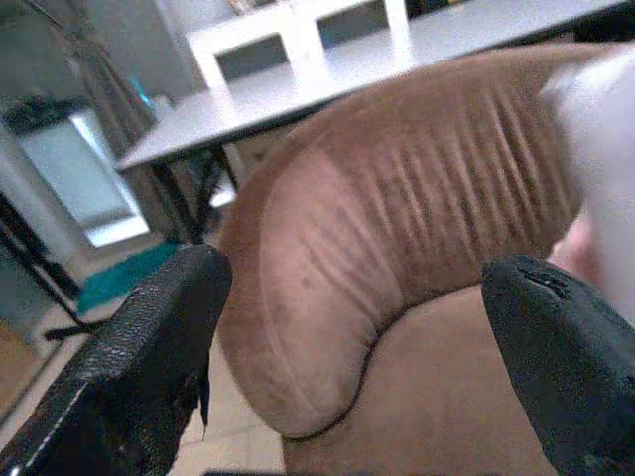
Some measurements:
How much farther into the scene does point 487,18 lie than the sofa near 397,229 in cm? 31.7
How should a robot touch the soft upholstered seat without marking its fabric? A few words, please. Gently, without dragging or pinching
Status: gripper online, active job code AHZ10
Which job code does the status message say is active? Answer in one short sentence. The active job code is AHZ10.
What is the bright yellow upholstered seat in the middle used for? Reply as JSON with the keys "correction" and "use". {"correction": "The upholstered seat is brown, not yellow", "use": "sitting"}
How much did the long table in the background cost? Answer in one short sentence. The photo can't tell me what the table cost.
